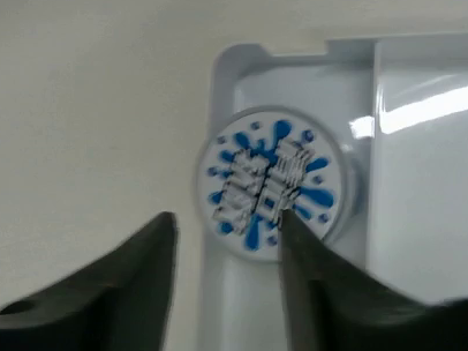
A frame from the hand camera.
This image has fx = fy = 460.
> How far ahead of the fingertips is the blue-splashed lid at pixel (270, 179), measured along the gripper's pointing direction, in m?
The blue-splashed lid at pixel (270, 179): 0.028 m.
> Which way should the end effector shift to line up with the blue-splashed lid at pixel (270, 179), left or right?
Should be right.
